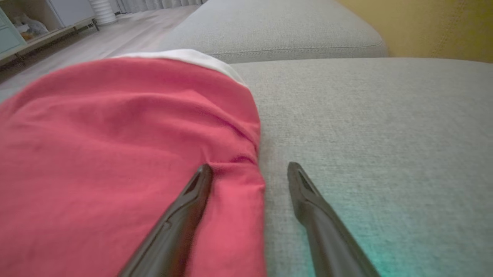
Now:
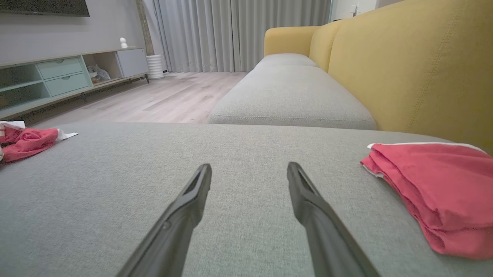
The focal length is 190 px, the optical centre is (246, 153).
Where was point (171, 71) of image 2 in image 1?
[125, 12]
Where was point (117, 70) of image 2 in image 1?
[54, 18]
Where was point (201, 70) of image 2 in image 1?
[161, 6]
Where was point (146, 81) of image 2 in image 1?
[95, 29]
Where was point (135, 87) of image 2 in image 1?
[83, 38]
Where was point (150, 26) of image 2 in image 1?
out of view
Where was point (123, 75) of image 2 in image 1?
[63, 24]
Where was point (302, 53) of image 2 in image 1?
out of view
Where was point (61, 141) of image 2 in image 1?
out of view
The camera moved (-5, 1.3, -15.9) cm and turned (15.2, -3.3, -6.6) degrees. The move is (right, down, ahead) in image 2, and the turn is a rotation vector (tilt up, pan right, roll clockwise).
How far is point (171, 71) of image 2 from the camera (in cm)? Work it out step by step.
Same point in image 1: (125, 12)
Lens distortion: too large to triangulate
Depth: about 373.6 cm
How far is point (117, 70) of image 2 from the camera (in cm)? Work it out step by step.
Same point in image 1: (54, 18)
Lens distortion: too large to triangulate
Depth: about 233.7 cm
